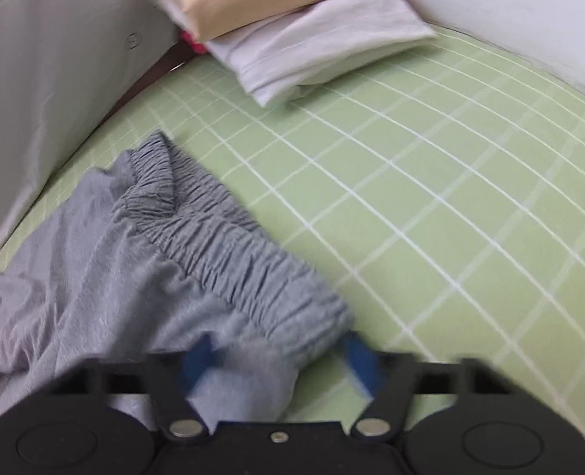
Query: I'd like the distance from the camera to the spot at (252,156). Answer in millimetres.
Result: 265mm
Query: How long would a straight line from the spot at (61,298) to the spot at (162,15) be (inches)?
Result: 17.6in
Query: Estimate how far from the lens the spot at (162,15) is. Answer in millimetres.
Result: 385mm
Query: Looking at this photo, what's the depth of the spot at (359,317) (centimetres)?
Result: 16.6cm
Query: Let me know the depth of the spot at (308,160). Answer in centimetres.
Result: 24.1cm
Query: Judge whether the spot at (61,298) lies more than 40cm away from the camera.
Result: no
